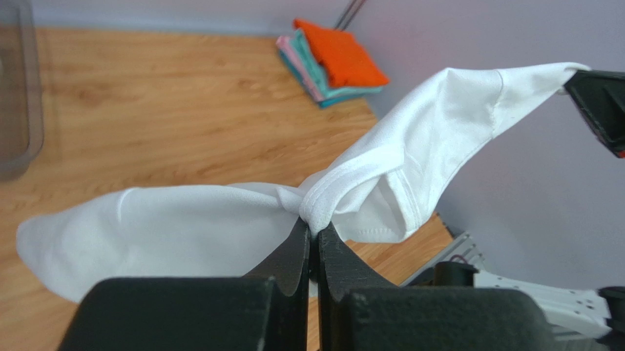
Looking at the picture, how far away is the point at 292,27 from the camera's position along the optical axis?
893mm

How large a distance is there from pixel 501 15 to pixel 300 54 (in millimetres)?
467

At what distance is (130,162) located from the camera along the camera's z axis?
51.1cm

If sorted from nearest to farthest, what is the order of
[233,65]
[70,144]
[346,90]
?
1. [70,144]
2. [233,65]
3. [346,90]

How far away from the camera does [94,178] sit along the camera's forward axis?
0.47 m

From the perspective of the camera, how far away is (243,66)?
74.4 centimetres

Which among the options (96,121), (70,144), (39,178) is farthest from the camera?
(96,121)

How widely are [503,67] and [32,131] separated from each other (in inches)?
34.44

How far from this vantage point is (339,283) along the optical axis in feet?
0.23

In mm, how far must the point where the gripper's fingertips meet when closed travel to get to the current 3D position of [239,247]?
69

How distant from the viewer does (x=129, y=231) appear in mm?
192

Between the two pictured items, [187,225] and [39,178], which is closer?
[187,225]

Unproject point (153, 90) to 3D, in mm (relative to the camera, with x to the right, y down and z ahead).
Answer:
(-309, -166, 593)

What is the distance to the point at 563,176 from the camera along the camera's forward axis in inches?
27.31

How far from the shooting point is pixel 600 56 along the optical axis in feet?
2.00

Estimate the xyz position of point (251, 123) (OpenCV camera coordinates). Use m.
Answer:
(-0.140, -0.119, 0.675)

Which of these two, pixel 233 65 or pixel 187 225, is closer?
pixel 187 225

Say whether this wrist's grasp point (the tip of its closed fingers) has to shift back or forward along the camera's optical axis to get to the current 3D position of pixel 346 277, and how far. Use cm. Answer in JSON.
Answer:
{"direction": "back", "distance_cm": 7.3}

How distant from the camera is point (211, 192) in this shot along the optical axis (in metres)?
0.18

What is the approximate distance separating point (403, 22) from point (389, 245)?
60.3 cm

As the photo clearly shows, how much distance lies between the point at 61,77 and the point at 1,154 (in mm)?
161

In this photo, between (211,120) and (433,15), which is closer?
(211,120)

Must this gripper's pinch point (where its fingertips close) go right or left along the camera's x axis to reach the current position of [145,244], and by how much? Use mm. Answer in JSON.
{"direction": "left", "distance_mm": 106}

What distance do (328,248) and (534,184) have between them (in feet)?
2.68

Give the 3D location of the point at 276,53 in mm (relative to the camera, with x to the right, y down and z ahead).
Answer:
(-106, -329, 829)

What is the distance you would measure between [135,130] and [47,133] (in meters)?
0.12

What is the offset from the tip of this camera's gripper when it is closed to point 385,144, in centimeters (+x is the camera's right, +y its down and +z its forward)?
(3.9, -3.8, 2.6)
